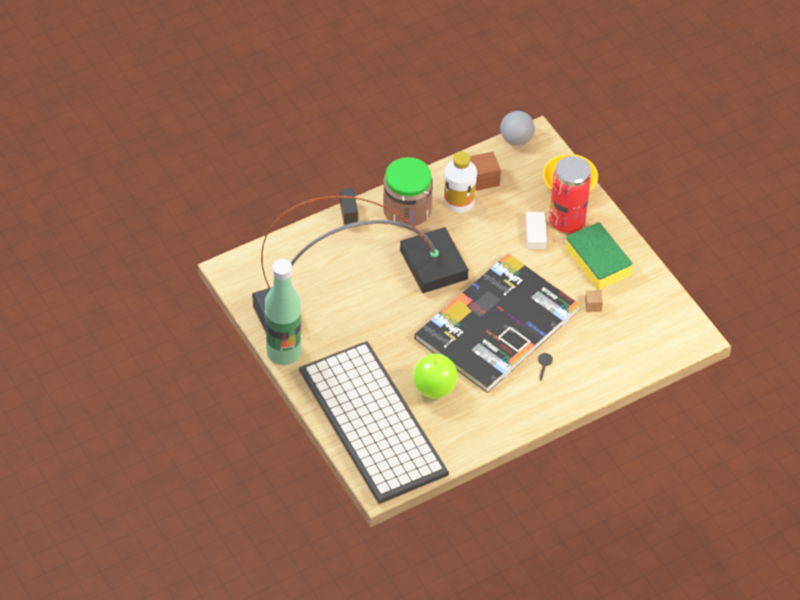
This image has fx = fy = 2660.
Depth reading at the bottle at pixel (460, 183) (meters)? A rough figure will do.
4.7 meters

Which of the jar at pixel (408, 191) or point (681, 487) is the shorter distance from the camera?
the jar at pixel (408, 191)

which one is more distant the block at pixel (536, 231) or point (306, 112)
point (306, 112)

